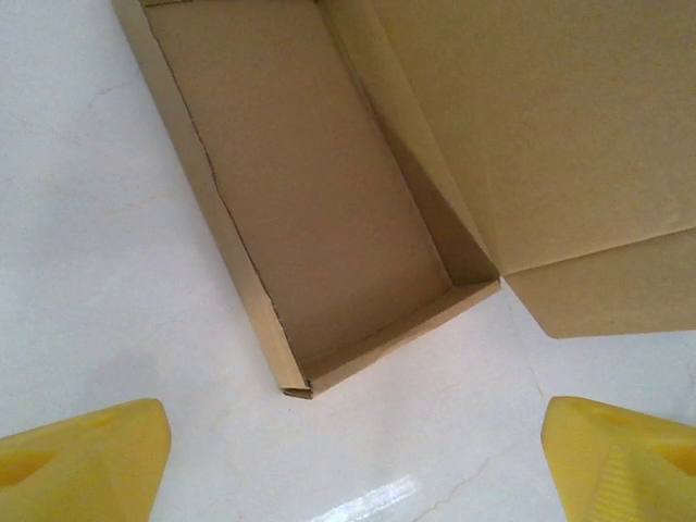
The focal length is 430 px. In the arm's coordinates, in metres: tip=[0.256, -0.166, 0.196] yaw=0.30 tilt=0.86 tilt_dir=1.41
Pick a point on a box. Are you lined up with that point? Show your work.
Box: at (387, 154)
Where the gripper would land if it went straight down: (211, 402)
Offset right in the image ~ 0.118 m
Offset up in the image ~ 0.186 m
Image right, in the arm's axes = (cos(yaw), sin(yaw)) = (cos(0.30), sin(0.30)) = (0.955, 0.296)
Image up, in the arm's axes = (-sin(yaw), cos(yaw)) = (-0.296, 0.955)
Move = offset right * image right + offset up * image up = 0.118 * (0.955, 0.296) + 0.186 * (-0.296, 0.955) = (0.058, 0.213) m
Goal = tip + move = (0.256, -0.166) + (0.058, 0.213) = (0.314, 0.047) m
Length of the move = sqrt(0.058**2 + 0.213**2) = 0.221 m
Lined up (within 0.02 m)? 0.221 >= 0.02, so no
